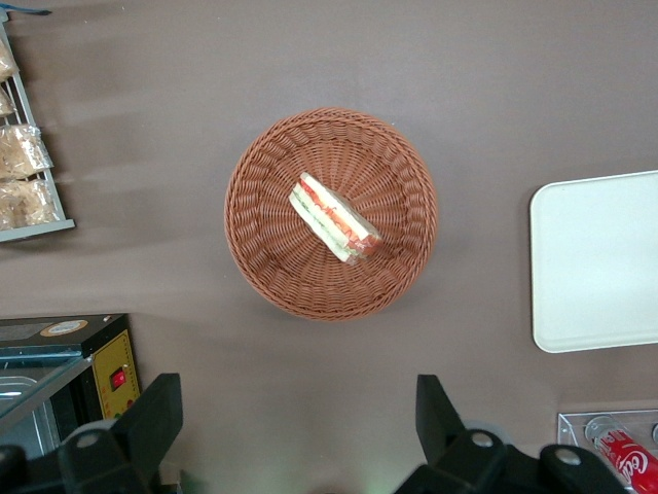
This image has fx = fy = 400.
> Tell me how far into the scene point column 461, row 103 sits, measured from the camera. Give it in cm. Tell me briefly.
Depth: 56.1 cm.
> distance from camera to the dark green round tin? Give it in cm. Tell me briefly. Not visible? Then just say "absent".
absent
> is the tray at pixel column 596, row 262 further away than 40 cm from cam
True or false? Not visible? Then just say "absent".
True.
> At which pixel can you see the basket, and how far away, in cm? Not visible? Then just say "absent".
column 267, row 206, 58.9 cm
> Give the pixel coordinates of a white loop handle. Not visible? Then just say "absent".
absent
